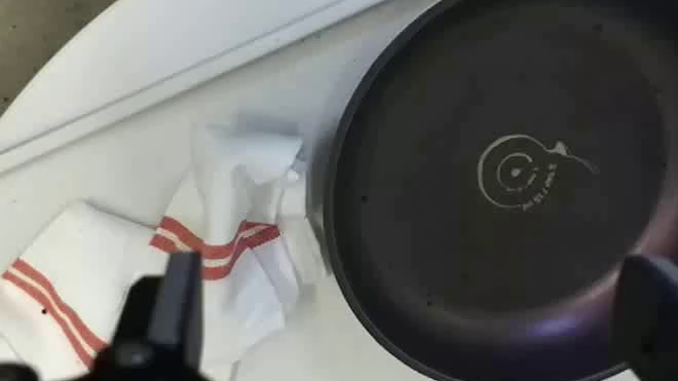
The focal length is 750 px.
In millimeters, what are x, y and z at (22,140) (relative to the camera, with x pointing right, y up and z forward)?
(-232, 37, 533)

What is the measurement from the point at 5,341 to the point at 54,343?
0.04 m

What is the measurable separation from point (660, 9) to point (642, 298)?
1.355 feet

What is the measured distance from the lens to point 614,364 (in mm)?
572

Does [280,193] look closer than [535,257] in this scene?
Yes

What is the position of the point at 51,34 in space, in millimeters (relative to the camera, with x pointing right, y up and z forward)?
(-484, 264, 1234)

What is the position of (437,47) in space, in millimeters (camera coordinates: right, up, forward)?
(66, 99, 530)

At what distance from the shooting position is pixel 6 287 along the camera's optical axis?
553mm

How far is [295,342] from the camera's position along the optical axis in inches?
24.00

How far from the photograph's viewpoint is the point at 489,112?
22.31 inches

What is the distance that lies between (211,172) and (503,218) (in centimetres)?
23.7

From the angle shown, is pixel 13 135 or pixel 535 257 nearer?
pixel 13 135

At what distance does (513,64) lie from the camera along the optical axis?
0.55 m

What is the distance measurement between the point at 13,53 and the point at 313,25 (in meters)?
0.90

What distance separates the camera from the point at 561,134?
1.900 ft

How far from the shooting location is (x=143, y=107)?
511 millimetres

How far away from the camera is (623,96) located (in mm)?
569

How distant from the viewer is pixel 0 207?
54.0 centimetres

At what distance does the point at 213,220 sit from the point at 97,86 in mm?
131

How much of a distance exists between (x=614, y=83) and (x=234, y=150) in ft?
0.92
